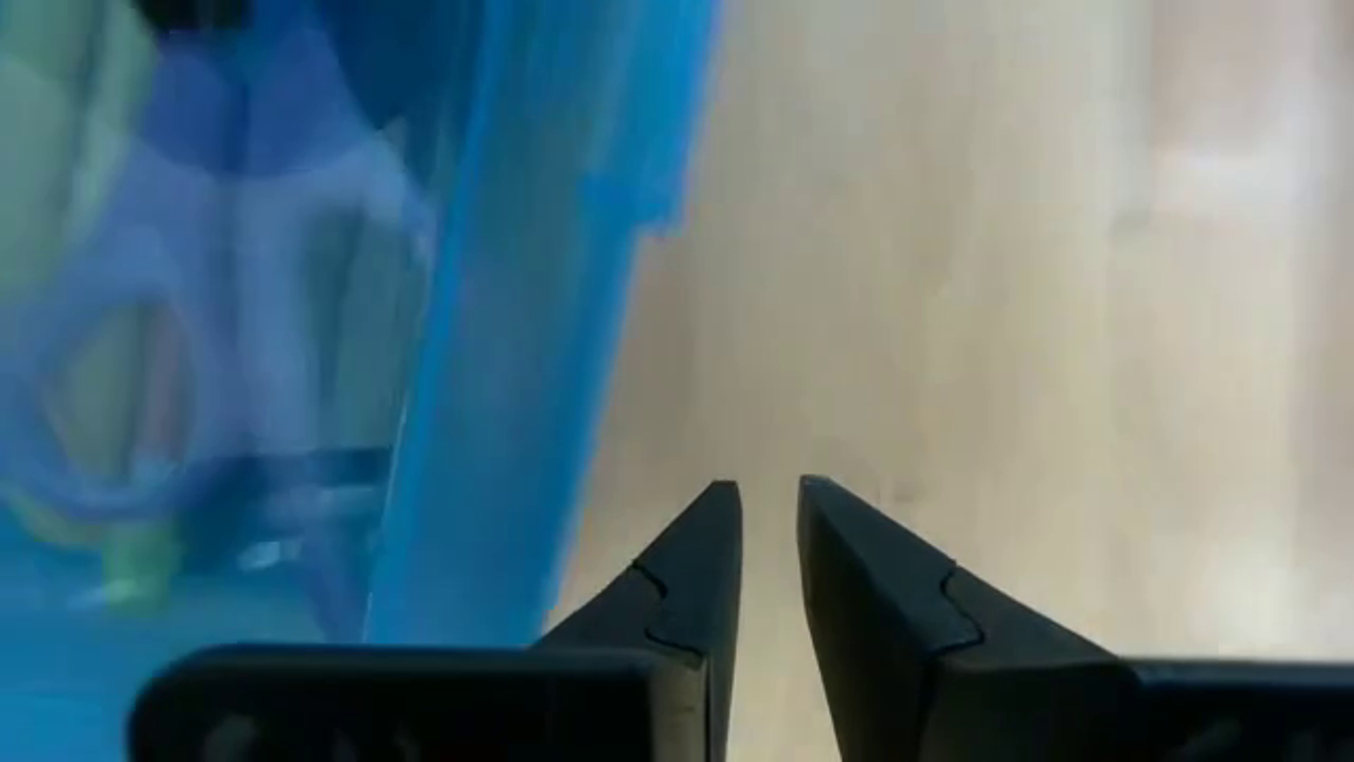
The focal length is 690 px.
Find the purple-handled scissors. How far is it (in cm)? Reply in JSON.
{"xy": [261, 155], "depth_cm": 11.7}
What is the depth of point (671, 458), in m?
0.131
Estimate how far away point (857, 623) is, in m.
0.073
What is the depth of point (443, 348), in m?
0.125
